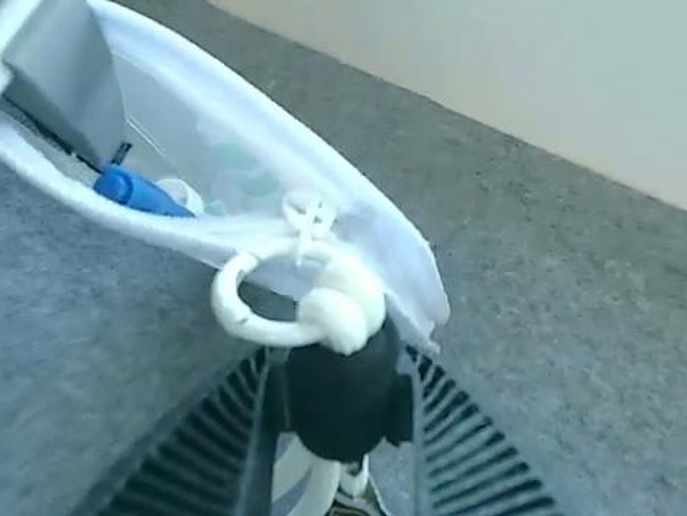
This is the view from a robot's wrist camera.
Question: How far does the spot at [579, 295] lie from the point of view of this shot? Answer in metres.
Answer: ~0.357 m.

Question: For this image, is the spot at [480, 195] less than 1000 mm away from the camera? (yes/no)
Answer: Yes.

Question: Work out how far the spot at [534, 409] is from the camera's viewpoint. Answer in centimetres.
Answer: ~29.5 cm.

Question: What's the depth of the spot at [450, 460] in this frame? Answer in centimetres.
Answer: ~9.5 cm.

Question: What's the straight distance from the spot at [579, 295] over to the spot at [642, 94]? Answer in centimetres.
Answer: ~15.8 cm.

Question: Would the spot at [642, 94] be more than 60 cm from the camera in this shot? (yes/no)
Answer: No.

